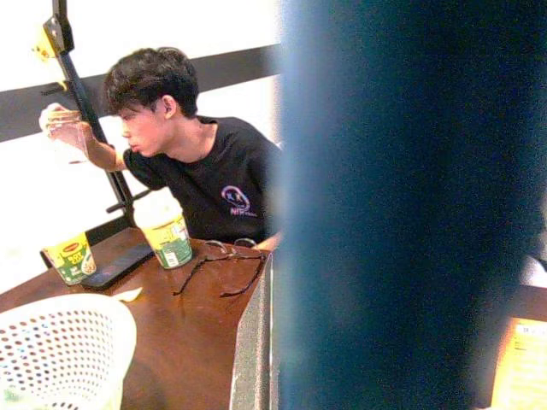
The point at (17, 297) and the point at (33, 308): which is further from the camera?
point at (17, 297)
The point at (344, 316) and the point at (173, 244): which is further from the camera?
point at (173, 244)
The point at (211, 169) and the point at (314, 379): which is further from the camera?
point at (211, 169)
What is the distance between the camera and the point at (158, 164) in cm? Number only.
90.2
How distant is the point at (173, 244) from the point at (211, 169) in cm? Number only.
25.0
